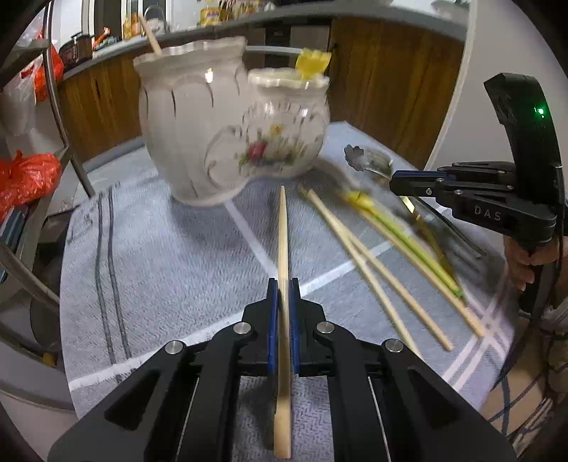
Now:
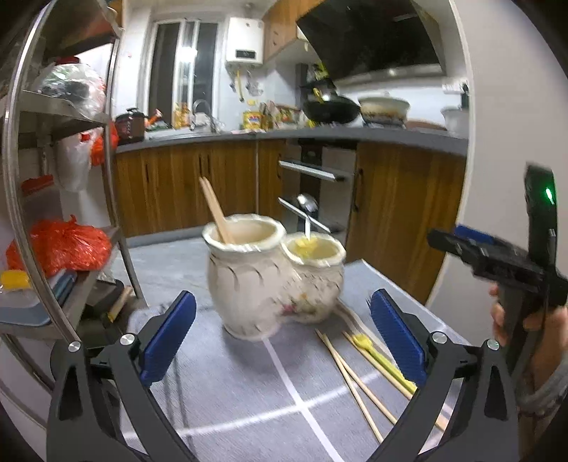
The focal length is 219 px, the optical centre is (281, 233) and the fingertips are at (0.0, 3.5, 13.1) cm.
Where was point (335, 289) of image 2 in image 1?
[319, 125]
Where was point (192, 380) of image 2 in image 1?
[130, 277]
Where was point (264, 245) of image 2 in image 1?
[214, 43]
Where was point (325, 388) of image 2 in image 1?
[321, 264]
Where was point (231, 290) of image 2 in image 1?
[169, 118]
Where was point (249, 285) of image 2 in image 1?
[193, 104]
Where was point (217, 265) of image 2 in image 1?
[148, 90]
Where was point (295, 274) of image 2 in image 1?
[263, 101]
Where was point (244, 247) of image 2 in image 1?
[183, 48]
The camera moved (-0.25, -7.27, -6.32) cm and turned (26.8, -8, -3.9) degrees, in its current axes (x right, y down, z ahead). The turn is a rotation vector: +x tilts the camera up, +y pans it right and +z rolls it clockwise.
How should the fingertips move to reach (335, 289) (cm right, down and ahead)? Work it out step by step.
Same point in image 1: (319, 125)
Lens distortion: too large to triangulate
Depth ≈ 25.3 cm
Right of the camera ≈ 6.6 cm
Down from the camera ≈ 6.8 cm
Offset = (right, down, depth) − fingertips = (6.6, 6.8, 25.3) − (0.0, 3.5, 13.1) = (6.6, 3.3, 12.2) cm
Between the fingers? no
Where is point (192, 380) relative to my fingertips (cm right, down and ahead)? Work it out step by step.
Same point in image 1: (130, 277)
Lens distortion: large, but it mostly cancels out here
With the camera's turn undone = (130, 277) rotated by (-26.8, 8, 3.9) degrees = (139, 382)
Shift in x = 139 − 192 = -53 px
Pixels from centre = 139 − 281 = -142 px
Depth = (focal length × move right − pixels from centre × move ahead) ÷ shift = (219 × (-0.25) − (-142) × (-6.32)) ÷ (-53) = (-54.75 − 897.44) ÷ (-53) = -952.19 ÷ (-53) = 18.0 cm
Right of the camera ≈ -9.4 cm
Down from the camera ≈ 15.7 cm
Offset = (right, down, depth) − fingertips = (-9.4, 15.7, 18.0) − (0.0, 3.5, 13.1) = (-9.4, 12.2, 4.9) cm
Between the fingers? no
